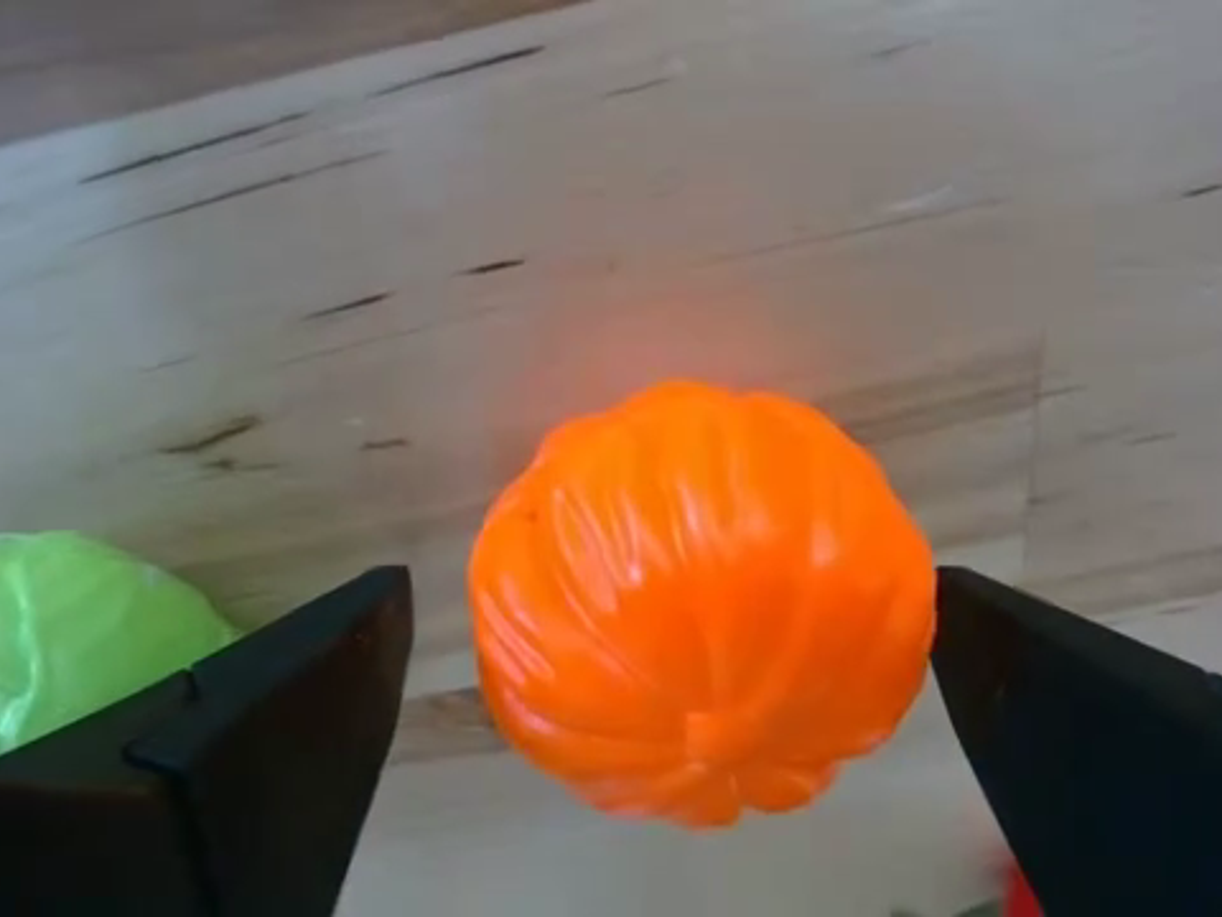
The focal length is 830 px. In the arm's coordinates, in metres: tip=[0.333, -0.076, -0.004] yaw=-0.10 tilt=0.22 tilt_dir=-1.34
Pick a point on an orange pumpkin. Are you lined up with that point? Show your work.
Orange pumpkin: pixel (703, 569)
Going straight down, the gripper lands at: (688, 610)
Offset right in the image ~ -0.003 m
Offset up in the image ~ 0.026 m
Image right, in the arm's axes = (cos(yaw), sin(yaw)) = (cos(-0.10), sin(-0.10)) = (0.995, -0.100)
Image up, in the arm's axes = (-sin(yaw), cos(yaw)) = (0.100, 0.995)
Move = offset right * image right + offset up * image up = -0.003 * (0.995, -0.100) + 0.026 * (0.100, 0.995) = (0.000, 0.026) m
Goal = tip + move = (0.333, -0.076) + (0.000, 0.026) = (0.333, -0.050) m
Length of the move = sqrt(0.000**2 + 0.026**2) = 0.026 m
Lined up (within 0.02 m)? 0.026 >= 0.02, so no
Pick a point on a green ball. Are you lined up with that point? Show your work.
Green ball: pixel (21, 627)
Going straight down, the gripper lands at: (688, 610)
Offset right in the image ~ -0.071 m
Offset up in the image ~ 0.017 m, ignoring height (the point only appears below the landing spot because of the viewpoint)
Image right, in the arm's axes = (cos(yaw), sin(yaw)) = (cos(-0.10), sin(-0.10)) = (0.995, -0.100)
Image up, in the arm's axes = (-sin(yaw), cos(yaw)) = (0.100, 0.995)
Move = offset right * image right + offset up * image up = -0.071 * (0.995, -0.100) + 0.017 * (0.100, 0.995) = (-0.069, 0.024) m
Goal = tip + move = (0.333, -0.076) + (-0.069, 0.024) = (0.264, -0.052) m
Length of the move = sqrt((-0.069)**2 + 0.024**2) = 0.073 m
Lined up (within 0.02 m)? 0.073 >= 0.02, so no
